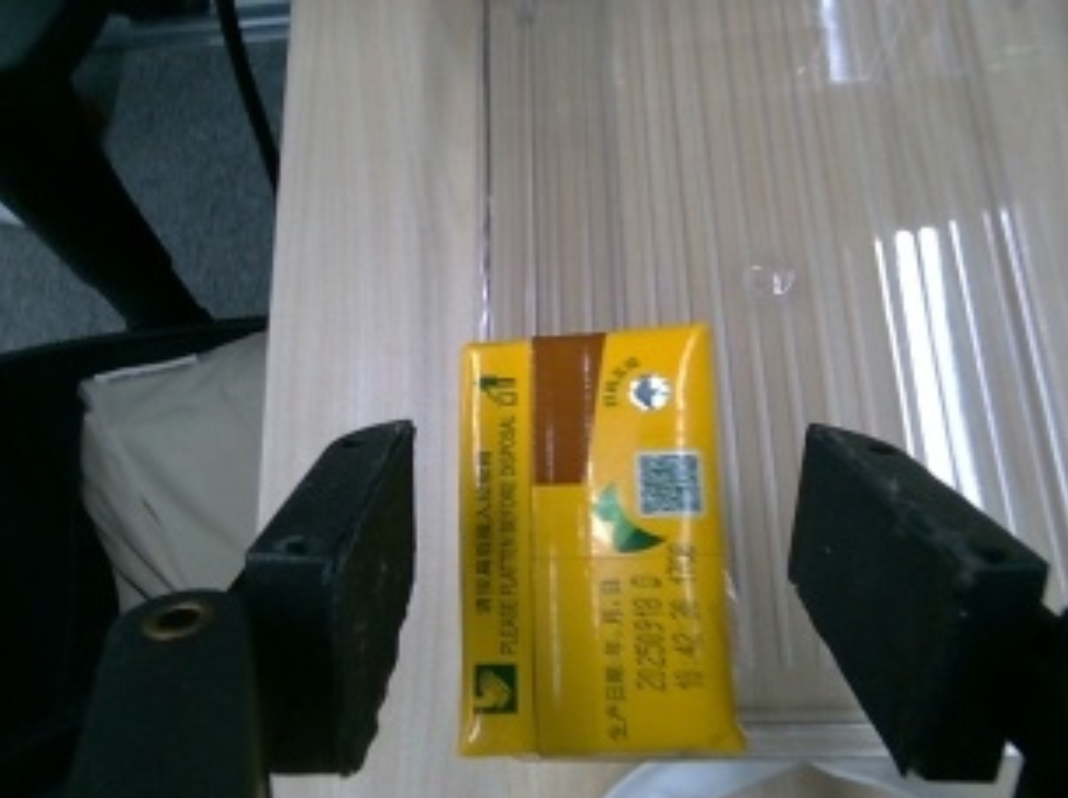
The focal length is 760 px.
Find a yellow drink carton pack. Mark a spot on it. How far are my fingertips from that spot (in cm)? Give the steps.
Where the fingertips would meet: at (591, 478), depth ≈ 11.2 cm
Yellow drink carton pack: at (597, 677), depth ≈ 10.6 cm
Ahead = object depth − fingertip depth = 10.6 − 11.2 = -0.6 cm
Right of the fingertips ≈ 0.0 cm
Down from the fingertips ≈ 2.7 cm
Distance = √(ahead² + right² + down²) = √((-0.6)² + 0.0² + 2.7²) = 2.8 cm
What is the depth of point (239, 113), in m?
1.07
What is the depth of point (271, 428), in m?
0.25
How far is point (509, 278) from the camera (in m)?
0.25
